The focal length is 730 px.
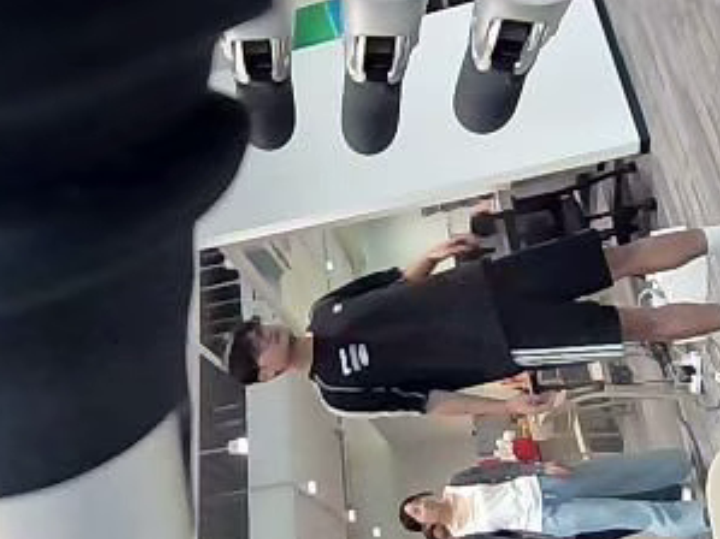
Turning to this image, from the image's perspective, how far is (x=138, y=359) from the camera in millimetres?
67

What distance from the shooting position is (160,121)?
0.186ft

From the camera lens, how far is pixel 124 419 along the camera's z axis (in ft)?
0.227

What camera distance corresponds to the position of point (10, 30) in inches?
1.75

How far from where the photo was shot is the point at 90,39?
0.157ft

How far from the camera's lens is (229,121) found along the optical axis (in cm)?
6.3

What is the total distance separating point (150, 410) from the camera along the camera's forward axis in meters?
0.071
